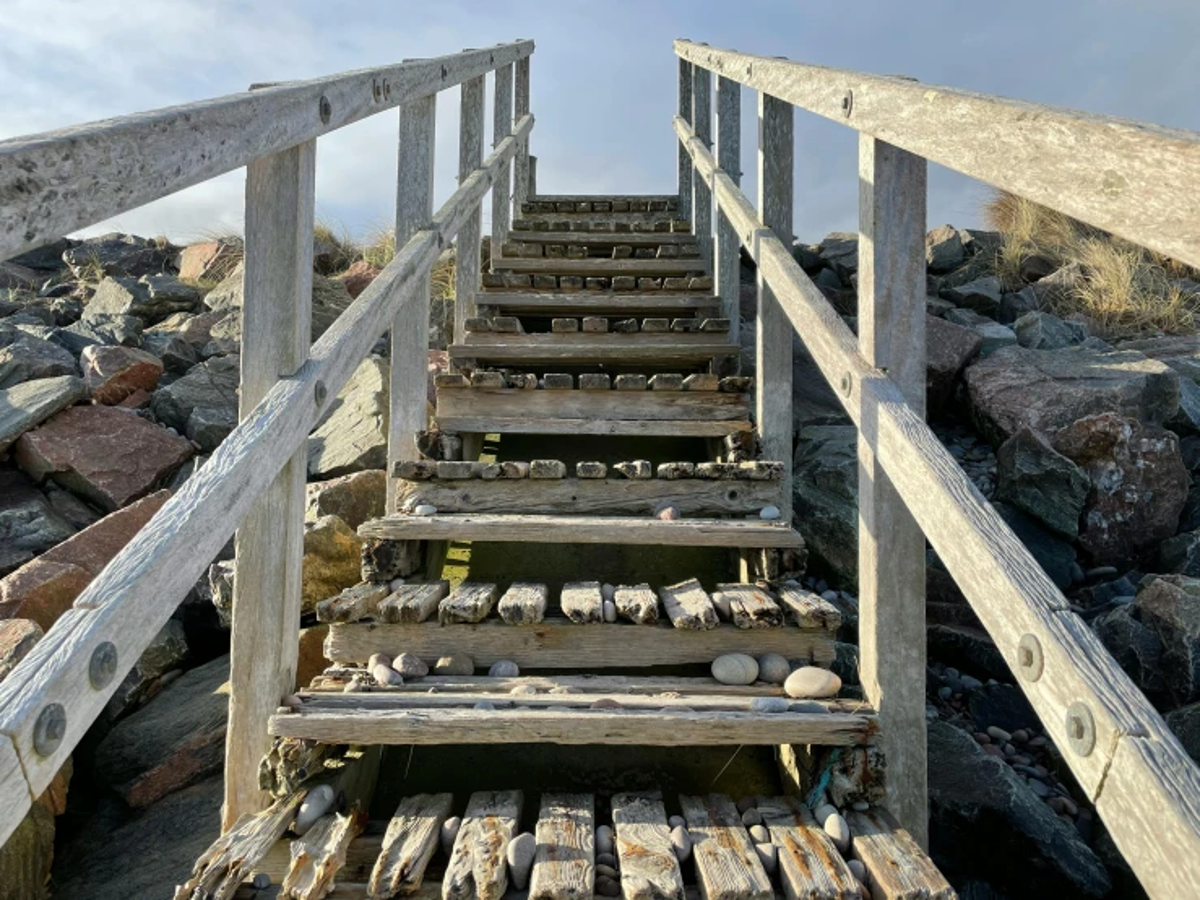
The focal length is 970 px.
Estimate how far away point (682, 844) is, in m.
1.827
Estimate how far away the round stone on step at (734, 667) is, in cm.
237.7
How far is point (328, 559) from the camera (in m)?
3.578
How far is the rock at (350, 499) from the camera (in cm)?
399.8
